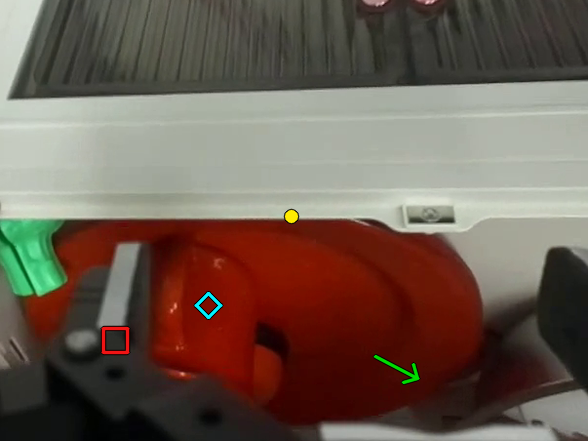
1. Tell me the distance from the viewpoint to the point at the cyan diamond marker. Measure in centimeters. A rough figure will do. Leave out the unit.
35
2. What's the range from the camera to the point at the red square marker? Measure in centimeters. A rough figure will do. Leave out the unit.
12
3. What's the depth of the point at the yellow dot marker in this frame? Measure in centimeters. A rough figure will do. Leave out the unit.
29
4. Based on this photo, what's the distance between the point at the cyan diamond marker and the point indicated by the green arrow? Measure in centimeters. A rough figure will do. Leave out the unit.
15
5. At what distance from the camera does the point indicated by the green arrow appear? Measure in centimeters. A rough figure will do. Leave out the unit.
44
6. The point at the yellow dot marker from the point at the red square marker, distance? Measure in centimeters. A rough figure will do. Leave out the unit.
18
